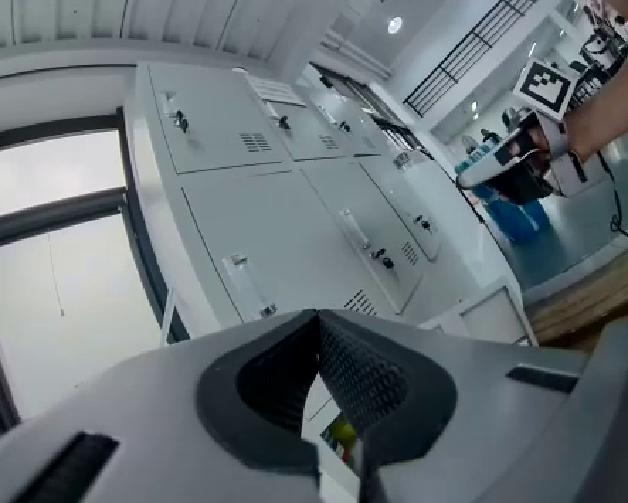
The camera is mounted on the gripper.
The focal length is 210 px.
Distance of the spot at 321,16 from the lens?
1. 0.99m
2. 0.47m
1.
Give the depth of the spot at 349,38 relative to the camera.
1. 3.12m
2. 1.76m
1.
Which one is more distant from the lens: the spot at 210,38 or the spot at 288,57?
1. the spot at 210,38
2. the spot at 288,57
2.
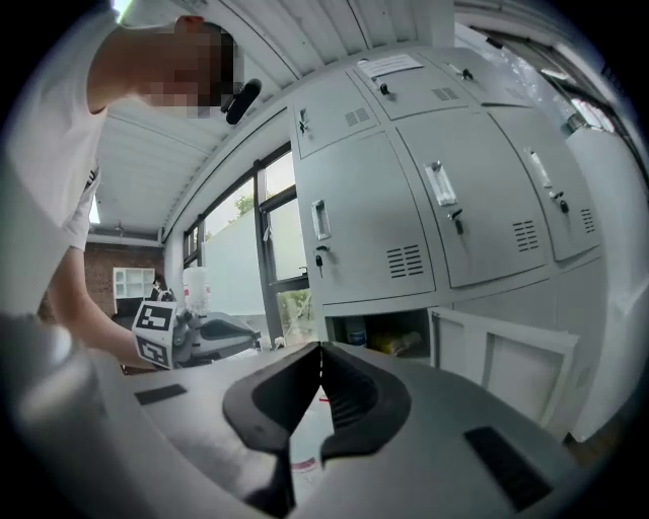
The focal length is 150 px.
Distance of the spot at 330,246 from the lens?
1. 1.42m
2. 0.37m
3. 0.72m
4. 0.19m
2.
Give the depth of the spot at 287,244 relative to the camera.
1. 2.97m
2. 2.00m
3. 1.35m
3.
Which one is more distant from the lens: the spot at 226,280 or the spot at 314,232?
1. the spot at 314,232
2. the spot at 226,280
2.
